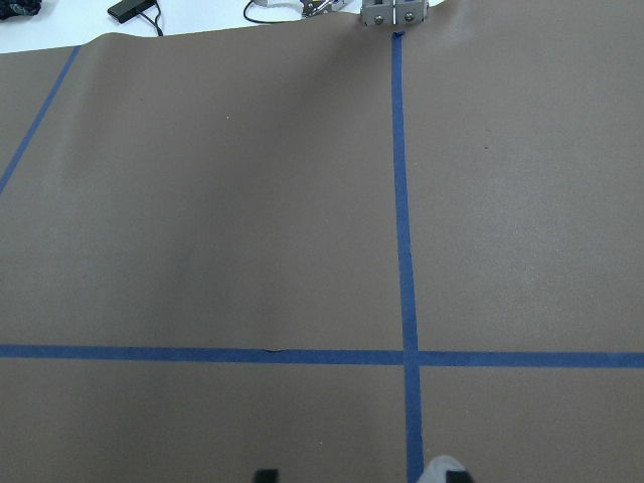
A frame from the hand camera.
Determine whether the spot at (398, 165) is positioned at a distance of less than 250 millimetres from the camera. no
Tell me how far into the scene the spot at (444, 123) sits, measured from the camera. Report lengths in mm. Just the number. 439
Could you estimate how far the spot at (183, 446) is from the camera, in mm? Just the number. 316
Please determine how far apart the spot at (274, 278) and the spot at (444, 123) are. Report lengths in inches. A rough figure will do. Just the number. 9
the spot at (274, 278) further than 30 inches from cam no
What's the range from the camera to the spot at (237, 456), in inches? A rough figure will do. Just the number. 12
